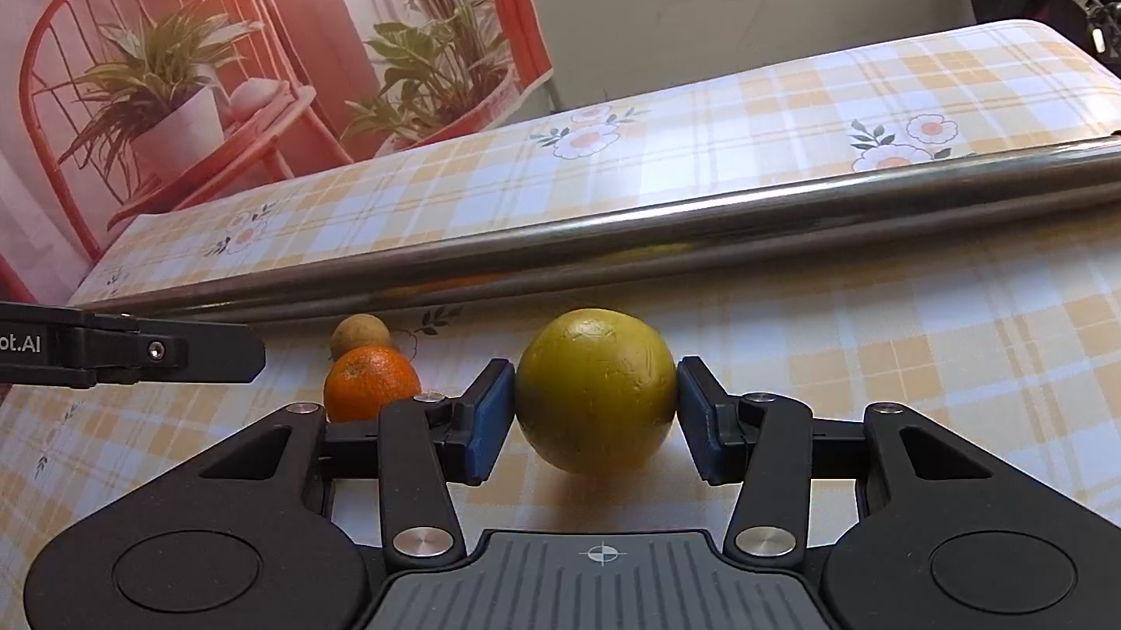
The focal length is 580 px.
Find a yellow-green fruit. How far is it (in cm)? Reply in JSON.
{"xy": [593, 385], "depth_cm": 12.0}
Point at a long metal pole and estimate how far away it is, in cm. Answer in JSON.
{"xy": [706, 234], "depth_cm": 20.3}
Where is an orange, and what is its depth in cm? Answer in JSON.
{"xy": [369, 378], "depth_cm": 18.8}
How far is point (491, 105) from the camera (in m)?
1.057
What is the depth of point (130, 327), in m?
0.110
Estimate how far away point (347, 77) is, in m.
0.834
